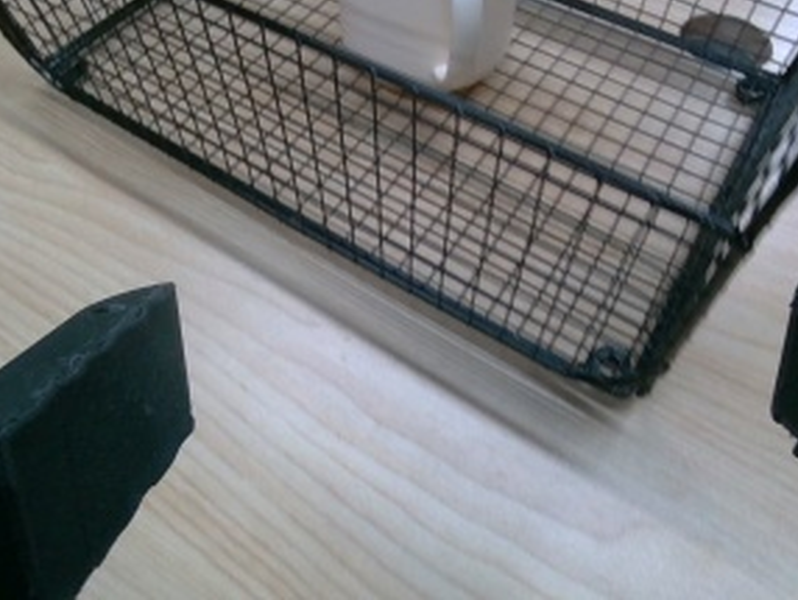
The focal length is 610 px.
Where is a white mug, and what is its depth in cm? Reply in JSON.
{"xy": [425, 1], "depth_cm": 24.1}
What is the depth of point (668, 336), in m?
0.179
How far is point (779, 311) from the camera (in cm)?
23.8
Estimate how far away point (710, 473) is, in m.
0.205
